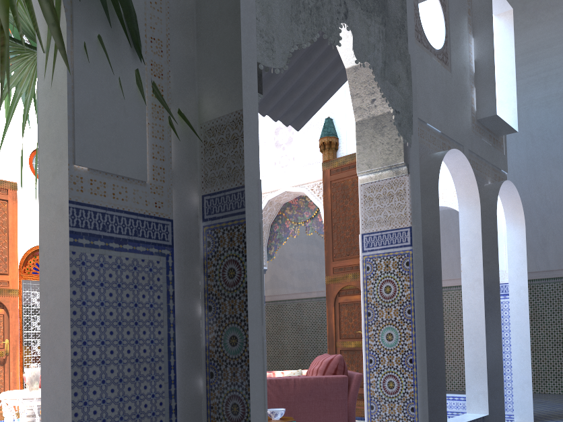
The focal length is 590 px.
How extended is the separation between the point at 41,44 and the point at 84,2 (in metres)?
0.25

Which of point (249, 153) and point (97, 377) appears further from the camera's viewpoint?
point (249, 153)

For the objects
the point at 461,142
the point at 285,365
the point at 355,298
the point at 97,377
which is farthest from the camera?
the point at 285,365

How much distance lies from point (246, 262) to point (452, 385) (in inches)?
236

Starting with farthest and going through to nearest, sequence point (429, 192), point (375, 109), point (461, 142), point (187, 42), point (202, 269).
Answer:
point (461, 142), point (429, 192), point (375, 109), point (187, 42), point (202, 269)

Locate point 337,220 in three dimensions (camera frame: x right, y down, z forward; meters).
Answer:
(0.54, 0.09, 5.77)

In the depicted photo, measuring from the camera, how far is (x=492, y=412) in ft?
12.8

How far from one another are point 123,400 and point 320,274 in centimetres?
705

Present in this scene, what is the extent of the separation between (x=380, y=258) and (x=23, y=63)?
1713mm

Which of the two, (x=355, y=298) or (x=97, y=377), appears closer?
(x=97, y=377)

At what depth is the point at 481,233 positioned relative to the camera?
3.86 meters

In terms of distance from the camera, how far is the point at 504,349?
461 cm

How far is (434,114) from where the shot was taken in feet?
12.6

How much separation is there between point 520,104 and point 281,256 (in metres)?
3.96

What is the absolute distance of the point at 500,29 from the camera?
4970 mm

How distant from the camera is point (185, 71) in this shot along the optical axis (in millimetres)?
2214

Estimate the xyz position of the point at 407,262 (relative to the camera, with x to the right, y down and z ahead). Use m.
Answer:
(0.59, 0.24, 2.78)

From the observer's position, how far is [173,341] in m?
1.93

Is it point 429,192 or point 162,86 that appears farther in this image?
point 429,192

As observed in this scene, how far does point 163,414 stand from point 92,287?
0.48 meters

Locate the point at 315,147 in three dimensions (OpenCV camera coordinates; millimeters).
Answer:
(347, -632, 6181)

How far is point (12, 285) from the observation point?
6.19 m

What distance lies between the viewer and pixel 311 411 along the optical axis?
3.65m
